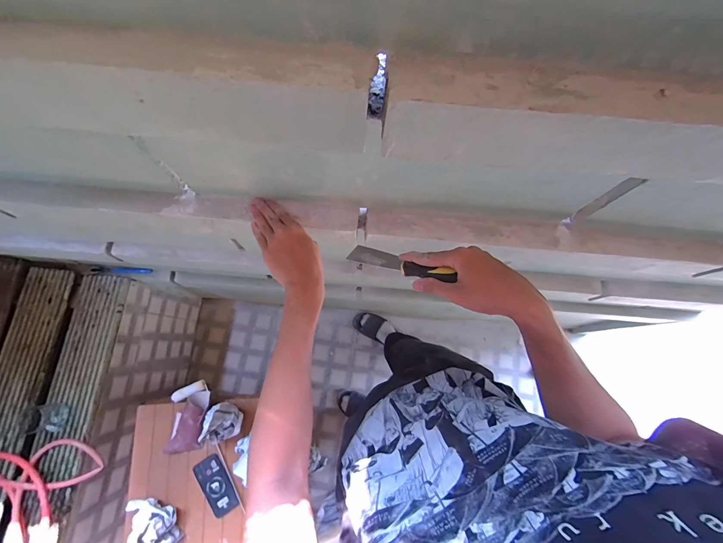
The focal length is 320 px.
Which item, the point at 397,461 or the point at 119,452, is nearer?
the point at 397,461

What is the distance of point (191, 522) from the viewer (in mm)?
962

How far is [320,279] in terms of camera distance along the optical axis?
459mm

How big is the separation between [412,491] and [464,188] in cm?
37.9

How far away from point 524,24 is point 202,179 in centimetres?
44.4

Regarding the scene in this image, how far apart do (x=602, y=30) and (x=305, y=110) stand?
8.95 inches

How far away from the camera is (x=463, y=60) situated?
0.254m

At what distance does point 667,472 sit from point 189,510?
3.946 feet

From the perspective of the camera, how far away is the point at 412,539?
26.4 centimetres

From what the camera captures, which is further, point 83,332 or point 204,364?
point 204,364

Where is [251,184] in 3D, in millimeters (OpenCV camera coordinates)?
(-167, -132, 484)

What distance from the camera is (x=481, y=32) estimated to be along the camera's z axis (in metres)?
0.234

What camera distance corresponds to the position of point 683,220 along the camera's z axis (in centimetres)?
44.9

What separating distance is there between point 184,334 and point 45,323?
496 millimetres

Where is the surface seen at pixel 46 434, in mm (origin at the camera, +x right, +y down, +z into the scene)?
(-903, 467, 915)

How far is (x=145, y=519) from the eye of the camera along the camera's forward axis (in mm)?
896

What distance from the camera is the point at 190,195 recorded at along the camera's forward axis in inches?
20.68

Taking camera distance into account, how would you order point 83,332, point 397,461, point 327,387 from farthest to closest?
1. point 327,387
2. point 83,332
3. point 397,461

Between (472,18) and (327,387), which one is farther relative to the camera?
(327,387)

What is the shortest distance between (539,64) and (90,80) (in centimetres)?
35.5

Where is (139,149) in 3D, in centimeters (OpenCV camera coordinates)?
(-28.8, -15.9, 41.4)

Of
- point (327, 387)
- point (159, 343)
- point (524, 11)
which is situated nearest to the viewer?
point (524, 11)

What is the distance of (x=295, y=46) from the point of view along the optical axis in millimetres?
251
